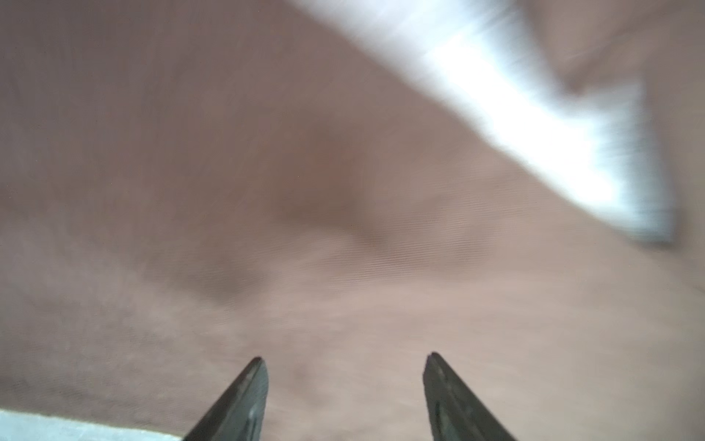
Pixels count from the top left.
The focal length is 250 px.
Seen from the camera, the surface at (355, 398) lies at a depth of 0.17 meters.
Seen from the camera, the surface at (571, 171) lies at a depth of 0.15 meters.
Seen from the camera, the surface at (102, 218) lies at a depth of 0.11 meters.
Seen from the camera, the surface at (359, 221) lies at a depth of 0.13 meters.
Seen from the camera, the surface at (496, 98) lies at a depth of 0.13 meters.
